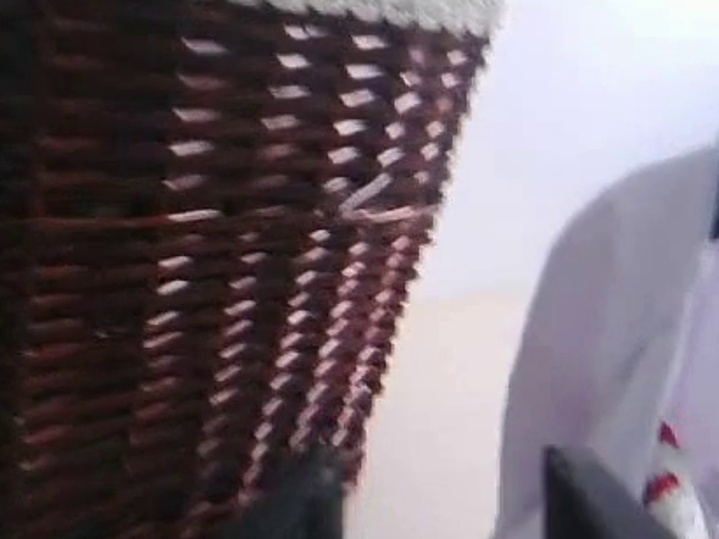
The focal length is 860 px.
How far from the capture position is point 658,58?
3.421 feet

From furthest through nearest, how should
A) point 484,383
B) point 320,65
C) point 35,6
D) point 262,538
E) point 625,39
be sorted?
1. point 625,39
2. point 484,383
3. point 320,65
4. point 35,6
5. point 262,538

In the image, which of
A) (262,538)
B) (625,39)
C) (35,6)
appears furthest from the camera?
(625,39)

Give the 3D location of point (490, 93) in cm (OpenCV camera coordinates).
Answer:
(13.8, -18.6, 90.6)

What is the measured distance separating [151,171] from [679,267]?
21.7 centimetres

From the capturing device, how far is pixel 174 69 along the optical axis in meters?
0.354

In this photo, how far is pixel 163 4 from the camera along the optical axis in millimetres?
342

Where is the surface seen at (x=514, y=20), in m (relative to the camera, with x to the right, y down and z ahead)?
(0.161, -0.258, 0.888)

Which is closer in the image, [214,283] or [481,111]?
[214,283]

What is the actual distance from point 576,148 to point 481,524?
599 millimetres

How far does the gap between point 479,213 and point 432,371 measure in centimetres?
26.8

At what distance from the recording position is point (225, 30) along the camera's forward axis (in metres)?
0.362

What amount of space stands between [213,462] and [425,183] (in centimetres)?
19.2

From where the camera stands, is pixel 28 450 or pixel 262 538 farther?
pixel 28 450

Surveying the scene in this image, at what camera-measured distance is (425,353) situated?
0.797 metres

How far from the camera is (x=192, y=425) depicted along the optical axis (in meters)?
0.430

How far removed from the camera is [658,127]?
1.097 metres

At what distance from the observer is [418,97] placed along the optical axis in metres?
0.463

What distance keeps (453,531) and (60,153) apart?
0.325 meters

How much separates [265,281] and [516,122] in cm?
58.9

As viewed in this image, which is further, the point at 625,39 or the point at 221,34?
the point at 625,39

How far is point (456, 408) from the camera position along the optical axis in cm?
69.4

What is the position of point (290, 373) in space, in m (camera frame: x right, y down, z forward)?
(-0.037, 0.056, 0.469)
